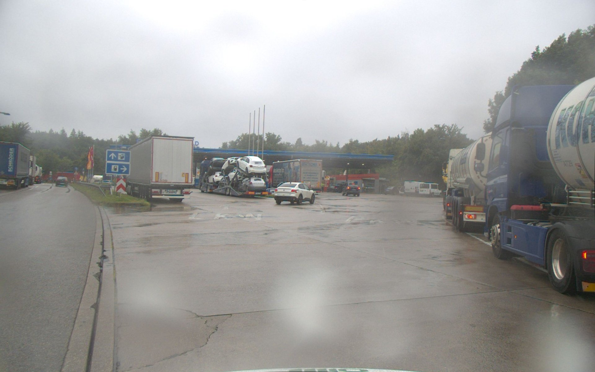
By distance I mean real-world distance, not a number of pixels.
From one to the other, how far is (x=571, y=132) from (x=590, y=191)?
0.90 meters

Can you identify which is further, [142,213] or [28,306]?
[142,213]

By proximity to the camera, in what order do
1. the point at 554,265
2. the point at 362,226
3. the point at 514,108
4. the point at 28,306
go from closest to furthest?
the point at 28,306 → the point at 554,265 → the point at 514,108 → the point at 362,226

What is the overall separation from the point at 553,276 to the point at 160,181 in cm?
2667

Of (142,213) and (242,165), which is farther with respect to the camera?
(242,165)

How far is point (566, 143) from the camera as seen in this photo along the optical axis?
8.02 metres

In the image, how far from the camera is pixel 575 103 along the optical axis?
793 centimetres

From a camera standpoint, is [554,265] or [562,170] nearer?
[554,265]

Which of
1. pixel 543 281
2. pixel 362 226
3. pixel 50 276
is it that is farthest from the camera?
pixel 362 226

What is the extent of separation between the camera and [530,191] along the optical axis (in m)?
10.4

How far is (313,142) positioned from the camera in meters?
55.1

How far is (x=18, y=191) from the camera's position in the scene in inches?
1757

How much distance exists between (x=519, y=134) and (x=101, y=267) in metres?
8.39

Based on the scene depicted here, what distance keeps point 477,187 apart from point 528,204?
21.9 ft

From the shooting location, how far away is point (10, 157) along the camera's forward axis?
1747 inches

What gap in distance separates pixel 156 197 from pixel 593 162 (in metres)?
27.0

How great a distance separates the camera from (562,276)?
278 inches

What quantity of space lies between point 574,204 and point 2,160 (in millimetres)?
47264

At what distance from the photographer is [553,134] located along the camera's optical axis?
849cm

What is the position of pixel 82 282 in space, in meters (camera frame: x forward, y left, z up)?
(7.30, 3.20, -1.38)

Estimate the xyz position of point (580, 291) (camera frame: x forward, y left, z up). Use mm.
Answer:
(6953, -3860, -1437)

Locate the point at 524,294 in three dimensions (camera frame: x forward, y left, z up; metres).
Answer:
(7.29, -3.23, -1.54)

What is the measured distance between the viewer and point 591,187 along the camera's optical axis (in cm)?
793
